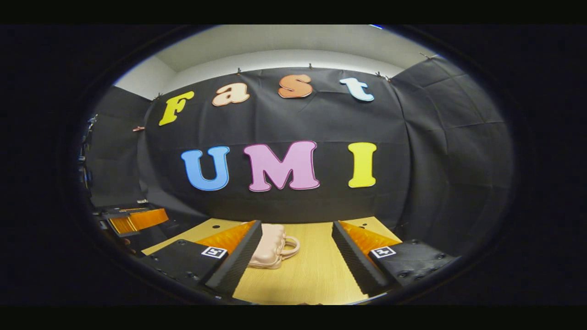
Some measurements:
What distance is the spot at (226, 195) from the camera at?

Approximately 29.3 inches.

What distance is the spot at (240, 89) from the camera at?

Approximately 24.8 inches.

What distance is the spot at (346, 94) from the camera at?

Approximately 23.4 inches.

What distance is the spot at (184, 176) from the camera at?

Approximately 24.9 inches.

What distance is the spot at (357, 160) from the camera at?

Approximately 26.0 inches.

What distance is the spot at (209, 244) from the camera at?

Approximately 3.0 inches.

